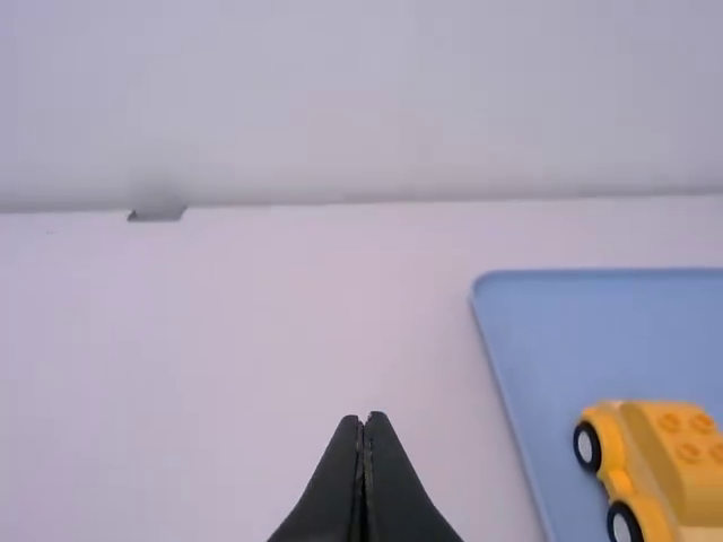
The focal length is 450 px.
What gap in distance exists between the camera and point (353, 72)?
0.491 m

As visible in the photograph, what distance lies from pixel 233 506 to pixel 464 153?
457 millimetres

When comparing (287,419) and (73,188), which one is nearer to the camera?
(287,419)

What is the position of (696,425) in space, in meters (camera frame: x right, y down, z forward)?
(0.167, 0.075, 0.220)

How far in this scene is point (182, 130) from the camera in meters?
0.523

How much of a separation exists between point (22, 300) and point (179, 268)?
14.0 centimetres

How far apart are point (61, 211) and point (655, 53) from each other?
72.9 cm

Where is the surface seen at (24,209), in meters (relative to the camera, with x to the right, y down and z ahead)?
(-0.445, -0.088, 0.576)

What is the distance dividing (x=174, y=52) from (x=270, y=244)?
0.232 meters

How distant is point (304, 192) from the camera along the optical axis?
0.573 meters

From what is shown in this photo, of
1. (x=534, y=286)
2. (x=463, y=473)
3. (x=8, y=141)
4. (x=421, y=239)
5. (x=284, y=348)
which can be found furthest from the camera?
(x=8, y=141)

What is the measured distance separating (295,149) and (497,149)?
24.9 cm

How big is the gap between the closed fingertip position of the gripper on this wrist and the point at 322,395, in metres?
0.228

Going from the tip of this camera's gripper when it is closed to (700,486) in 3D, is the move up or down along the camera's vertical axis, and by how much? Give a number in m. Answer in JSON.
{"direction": "down", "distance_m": 0.057}

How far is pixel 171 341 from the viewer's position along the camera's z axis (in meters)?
0.361

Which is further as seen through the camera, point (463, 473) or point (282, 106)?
point (282, 106)

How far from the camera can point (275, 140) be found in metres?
0.533

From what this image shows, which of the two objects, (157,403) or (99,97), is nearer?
(157,403)

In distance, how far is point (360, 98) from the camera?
1.664ft

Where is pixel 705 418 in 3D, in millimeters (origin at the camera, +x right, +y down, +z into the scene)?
(176, 73, 225)

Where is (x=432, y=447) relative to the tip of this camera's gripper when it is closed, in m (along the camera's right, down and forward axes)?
(0.043, 0.074, 0.186)

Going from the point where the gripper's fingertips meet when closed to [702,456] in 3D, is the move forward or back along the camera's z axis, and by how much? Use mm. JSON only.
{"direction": "forward", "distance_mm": 107}

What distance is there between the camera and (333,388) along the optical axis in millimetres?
320

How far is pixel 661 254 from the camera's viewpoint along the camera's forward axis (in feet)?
1.486

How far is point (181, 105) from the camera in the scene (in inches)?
19.94

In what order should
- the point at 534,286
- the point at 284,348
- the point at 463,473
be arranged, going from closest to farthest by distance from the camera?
the point at 463,473, the point at 284,348, the point at 534,286

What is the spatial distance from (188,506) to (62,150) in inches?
18.86
